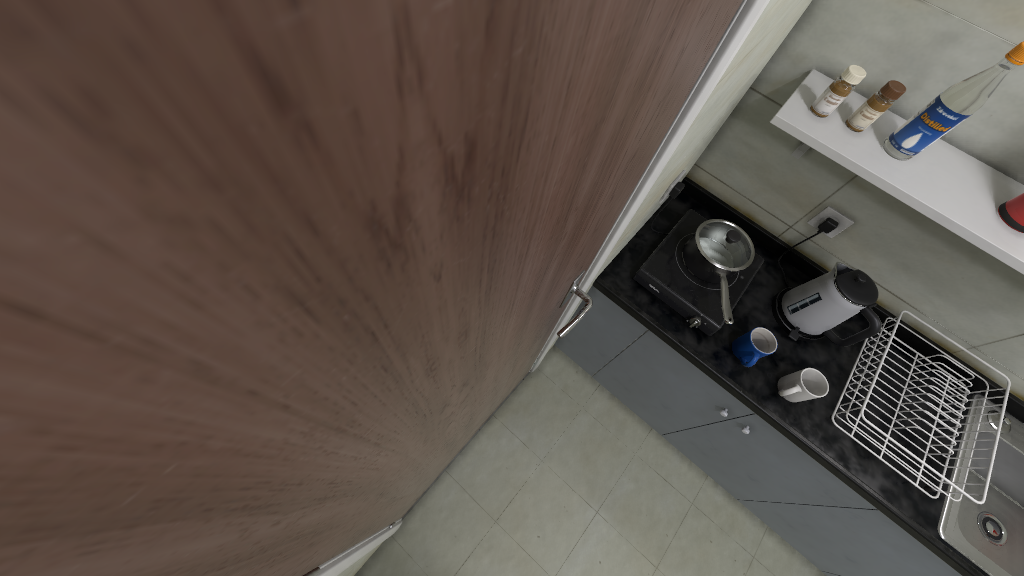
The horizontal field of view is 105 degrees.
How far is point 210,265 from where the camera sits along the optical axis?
118 millimetres

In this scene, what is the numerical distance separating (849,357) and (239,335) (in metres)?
1.599

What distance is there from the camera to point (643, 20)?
25.0 cm

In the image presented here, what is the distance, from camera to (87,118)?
75 millimetres

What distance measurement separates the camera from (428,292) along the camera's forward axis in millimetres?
264

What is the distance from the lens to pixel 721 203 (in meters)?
1.390

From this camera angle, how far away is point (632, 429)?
5.929 feet

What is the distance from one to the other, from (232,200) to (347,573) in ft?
4.688

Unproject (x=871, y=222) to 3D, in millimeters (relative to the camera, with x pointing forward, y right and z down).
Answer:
(1131, 1024, -187)

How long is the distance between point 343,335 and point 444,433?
0.699 m

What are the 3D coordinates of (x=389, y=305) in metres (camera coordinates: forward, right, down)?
(0.231, -0.071, 0.010)

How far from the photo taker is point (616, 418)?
1.821 meters

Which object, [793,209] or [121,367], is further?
[793,209]

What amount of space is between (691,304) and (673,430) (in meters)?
0.734

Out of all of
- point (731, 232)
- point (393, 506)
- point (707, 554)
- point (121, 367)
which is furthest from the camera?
point (707, 554)

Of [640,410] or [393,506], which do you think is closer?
[393,506]

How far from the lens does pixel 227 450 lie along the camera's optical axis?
0.194 m

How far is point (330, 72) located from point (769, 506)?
78.24 inches

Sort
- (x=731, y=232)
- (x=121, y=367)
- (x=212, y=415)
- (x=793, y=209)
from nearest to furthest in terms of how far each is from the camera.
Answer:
(x=121, y=367) < (x=212, y=415) < (x=731, y=232) < (x=793, y=209)

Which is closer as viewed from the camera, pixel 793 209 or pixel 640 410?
pixel 793 209

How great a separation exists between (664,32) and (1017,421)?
5.831 ft

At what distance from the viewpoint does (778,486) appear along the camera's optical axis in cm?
139.1

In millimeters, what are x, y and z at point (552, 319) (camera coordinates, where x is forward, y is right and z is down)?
(1083, 110, 86)
